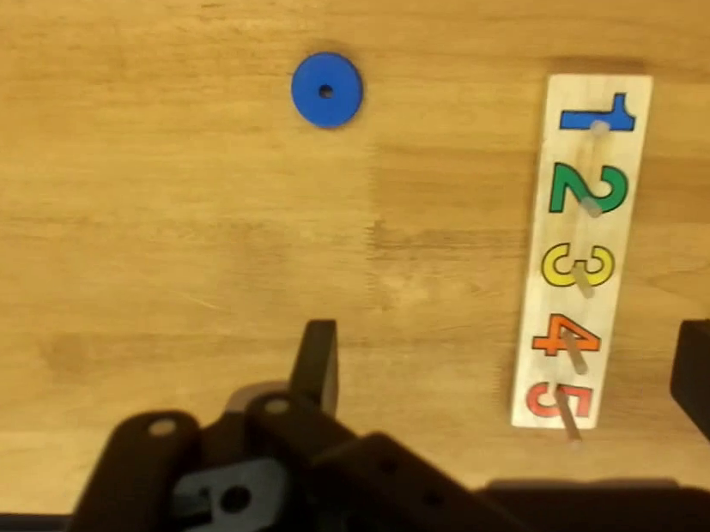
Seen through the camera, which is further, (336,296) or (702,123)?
(336,296)

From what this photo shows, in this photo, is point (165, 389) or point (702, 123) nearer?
point (702, 123)

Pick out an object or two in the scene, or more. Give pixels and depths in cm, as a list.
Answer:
- pegs [583, 279]: 35.9 cm

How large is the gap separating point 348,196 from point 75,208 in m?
0.16

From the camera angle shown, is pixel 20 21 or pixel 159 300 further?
pixel 159 300

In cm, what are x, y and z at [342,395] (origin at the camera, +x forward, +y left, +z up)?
(40.8, 0.7, -8.4)

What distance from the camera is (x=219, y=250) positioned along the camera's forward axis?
15.07 inches

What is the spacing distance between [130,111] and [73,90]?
33 mm

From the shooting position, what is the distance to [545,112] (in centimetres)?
33.2

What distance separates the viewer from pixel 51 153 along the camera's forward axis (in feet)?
1.23

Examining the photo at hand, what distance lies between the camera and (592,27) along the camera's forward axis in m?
0.32

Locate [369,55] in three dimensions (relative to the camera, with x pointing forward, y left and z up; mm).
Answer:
(334, -8, 111)

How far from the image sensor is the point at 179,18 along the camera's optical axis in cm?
34.0

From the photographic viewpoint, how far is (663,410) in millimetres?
389

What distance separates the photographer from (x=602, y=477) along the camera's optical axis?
41.0 centimetres

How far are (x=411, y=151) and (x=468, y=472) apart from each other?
219 millimetres

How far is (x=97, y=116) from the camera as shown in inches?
14.30

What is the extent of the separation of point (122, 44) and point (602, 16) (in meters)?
0.25
